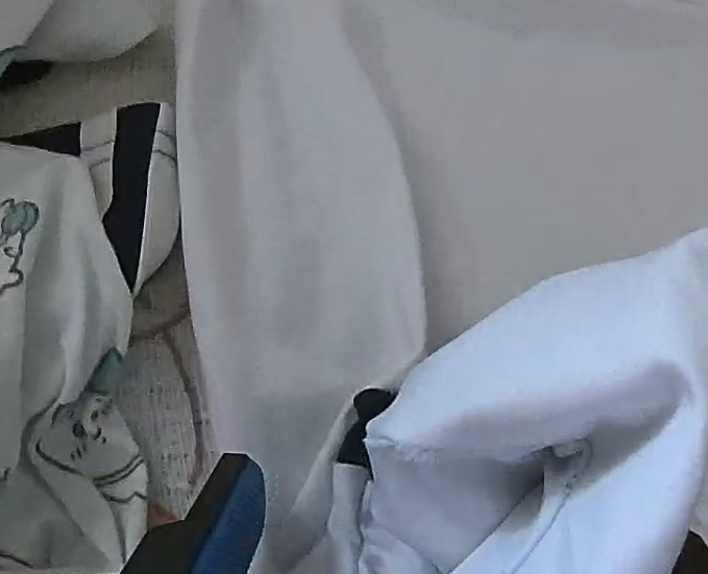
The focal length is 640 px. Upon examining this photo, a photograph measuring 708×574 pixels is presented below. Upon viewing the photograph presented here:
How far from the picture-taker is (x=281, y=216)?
160mm

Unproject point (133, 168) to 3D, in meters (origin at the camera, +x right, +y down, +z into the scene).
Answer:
(-0.054, -0.028, 0.148)

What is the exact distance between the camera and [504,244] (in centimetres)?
18.2

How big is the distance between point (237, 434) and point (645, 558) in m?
0.095

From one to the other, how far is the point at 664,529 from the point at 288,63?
0.494 ft

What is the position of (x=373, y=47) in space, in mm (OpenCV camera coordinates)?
(5, -72, 184)

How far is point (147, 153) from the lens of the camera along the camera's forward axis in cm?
15.0

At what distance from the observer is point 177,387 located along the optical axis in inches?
6.03

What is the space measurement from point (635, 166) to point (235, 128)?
0.132m

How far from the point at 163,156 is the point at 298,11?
0.064 m

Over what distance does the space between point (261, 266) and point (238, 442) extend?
0.042 meters

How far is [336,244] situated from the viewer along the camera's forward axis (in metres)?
0.162

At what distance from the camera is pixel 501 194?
0.186 m

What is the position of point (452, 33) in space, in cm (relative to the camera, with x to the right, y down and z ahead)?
(3.0, -8.2, 19.4)

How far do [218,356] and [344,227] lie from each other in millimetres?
46

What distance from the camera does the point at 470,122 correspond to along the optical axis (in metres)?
0.189

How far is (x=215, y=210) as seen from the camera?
15.3 centimetres

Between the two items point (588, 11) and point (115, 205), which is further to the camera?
point (588, 11)

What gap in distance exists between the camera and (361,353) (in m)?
0.157
